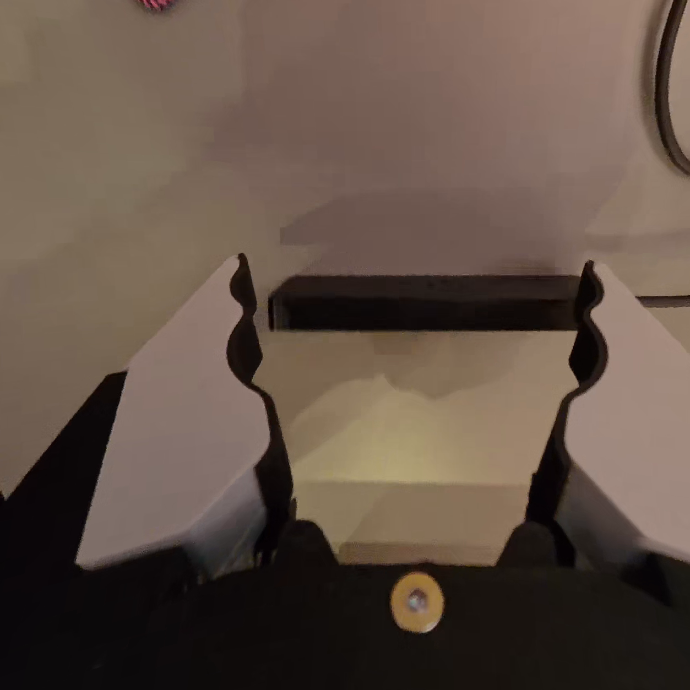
What's the camera's distance to the black usb hub at (421, 304)? (Unit: centimetres)
=> 14 cm
What distance separates point (416, 456) from the black usb hub at (421, 304)? (Unit: centimetres)
=> 8 cm
Which is nearer to us in this shot, point (480, 82) or point (416, 456)?
=> point (480, 82)
Depth estimate for point (457, 93), please. (Unit: centimetres)
=> 13 cm
How much more distant than point (459, 38) is point (137, 242)? (Unit: centimetres)
=> 5 cm
From where this photo was taken, how far away is point (651, 277)? (Unit: centimetres)
=> 15 cm
